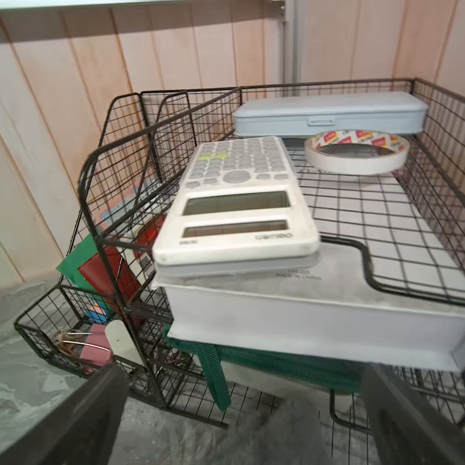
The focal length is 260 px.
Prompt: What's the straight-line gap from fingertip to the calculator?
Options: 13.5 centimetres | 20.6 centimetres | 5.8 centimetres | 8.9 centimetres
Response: 8.9 centimetres

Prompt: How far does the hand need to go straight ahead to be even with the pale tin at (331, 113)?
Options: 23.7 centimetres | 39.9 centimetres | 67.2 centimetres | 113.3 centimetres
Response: 23.7 centimetres

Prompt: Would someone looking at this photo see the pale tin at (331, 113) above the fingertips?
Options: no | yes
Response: yes

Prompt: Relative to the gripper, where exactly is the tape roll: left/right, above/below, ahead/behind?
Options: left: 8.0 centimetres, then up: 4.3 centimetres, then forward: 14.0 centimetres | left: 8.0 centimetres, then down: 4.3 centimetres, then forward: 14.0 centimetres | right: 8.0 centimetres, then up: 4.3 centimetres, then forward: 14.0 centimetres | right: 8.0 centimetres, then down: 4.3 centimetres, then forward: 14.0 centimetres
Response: right: 8.0 centimetres, then up: 4.3 centimetres, then forward: 14.0 centimetres

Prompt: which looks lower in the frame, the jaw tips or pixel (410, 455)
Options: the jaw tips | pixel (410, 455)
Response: pixel (410, 455)

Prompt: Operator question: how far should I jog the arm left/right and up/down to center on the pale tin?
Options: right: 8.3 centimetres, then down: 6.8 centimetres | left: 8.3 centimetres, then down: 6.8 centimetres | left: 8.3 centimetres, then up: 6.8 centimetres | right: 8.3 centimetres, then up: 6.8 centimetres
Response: right: 8.3 centimetres, then up: 6.8 centimetres

